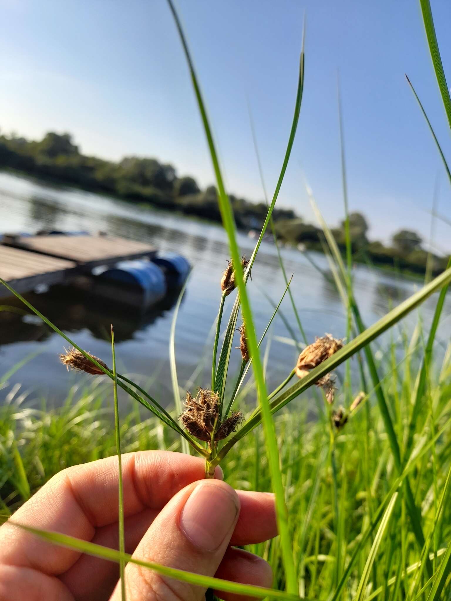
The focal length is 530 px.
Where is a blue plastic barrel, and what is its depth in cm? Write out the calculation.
Position in the image: (139, 279)
Edge pixels: (106, 269), (166, 290)
Apparent span = √((166 - 106)² + (290 - 269)²) = 64 px
Real span ≈ 55.0 cm
Distance from the camera = focal length · real span / apparent span = 530 · 55.0 / 64 = 455.5 cm
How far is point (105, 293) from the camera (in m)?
4.555
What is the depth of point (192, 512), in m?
0.460
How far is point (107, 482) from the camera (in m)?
0.584
